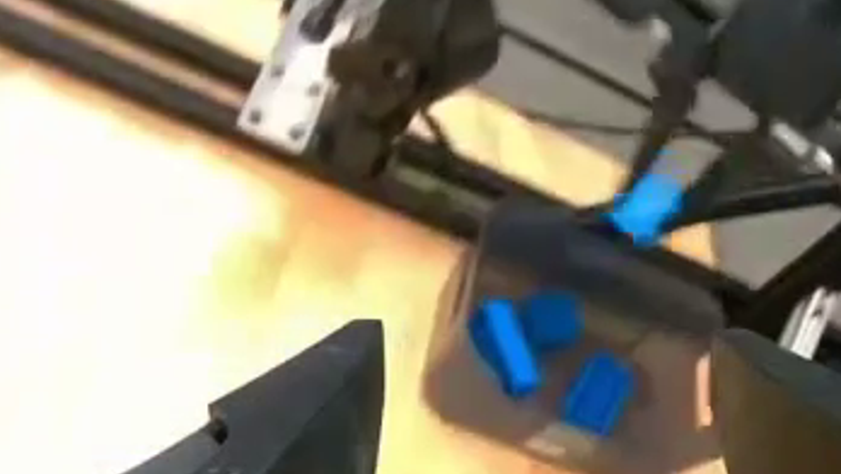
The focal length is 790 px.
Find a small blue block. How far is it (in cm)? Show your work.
Position in the image: (496, 334)
Edges: (485, 304), (523, 398)
Apparent size = sqrt((523 - 485)^2 + (398 - 304)^2) = 101 px
Actual size ≈ 6.8 cm
Depth = focal length * actual size / apparent size = 790 * 6.8 / 101 = 53.2 cm
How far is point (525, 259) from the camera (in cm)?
60.9
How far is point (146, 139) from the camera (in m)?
0.525
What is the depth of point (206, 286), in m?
0.479
